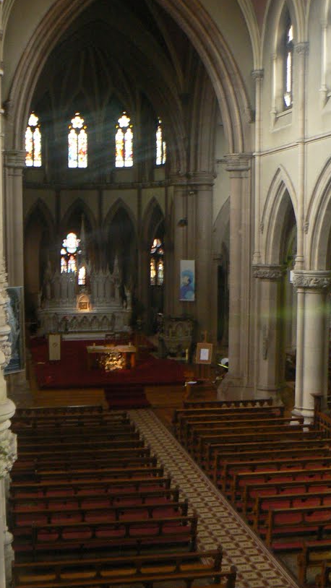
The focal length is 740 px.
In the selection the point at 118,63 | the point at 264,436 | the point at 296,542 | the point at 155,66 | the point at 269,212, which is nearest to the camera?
the point at 296,542

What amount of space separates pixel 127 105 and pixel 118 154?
2.73 metres

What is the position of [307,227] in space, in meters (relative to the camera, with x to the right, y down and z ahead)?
(3.73, -1.73, 19.68)

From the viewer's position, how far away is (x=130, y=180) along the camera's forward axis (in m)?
41.5

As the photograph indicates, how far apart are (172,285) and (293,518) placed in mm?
22971

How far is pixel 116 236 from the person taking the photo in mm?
42779

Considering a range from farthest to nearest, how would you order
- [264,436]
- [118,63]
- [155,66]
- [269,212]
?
1. [118,63]
2. [155,66]
3. [269,212]
4. [264,436]

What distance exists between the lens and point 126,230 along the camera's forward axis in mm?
42582

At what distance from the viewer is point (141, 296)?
4081 centimetres

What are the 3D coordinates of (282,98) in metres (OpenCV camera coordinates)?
(3.41, -5.72, 22.03)

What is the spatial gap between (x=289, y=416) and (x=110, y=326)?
1743cm

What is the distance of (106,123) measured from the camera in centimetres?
4166

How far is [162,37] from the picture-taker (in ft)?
104

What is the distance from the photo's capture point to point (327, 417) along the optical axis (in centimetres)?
1852

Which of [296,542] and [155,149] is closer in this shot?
[296,542]

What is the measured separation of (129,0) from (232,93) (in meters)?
10.6

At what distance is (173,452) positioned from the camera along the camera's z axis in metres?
18.1

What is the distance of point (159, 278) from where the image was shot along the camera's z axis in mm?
41270

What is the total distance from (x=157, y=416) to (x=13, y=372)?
6.72m

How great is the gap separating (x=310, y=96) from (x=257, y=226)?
16.2 ft

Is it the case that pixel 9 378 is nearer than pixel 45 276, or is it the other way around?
pixel 9 378

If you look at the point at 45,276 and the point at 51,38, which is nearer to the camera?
the point at 51,38

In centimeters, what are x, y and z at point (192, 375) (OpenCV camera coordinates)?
(98, 295, 2694)
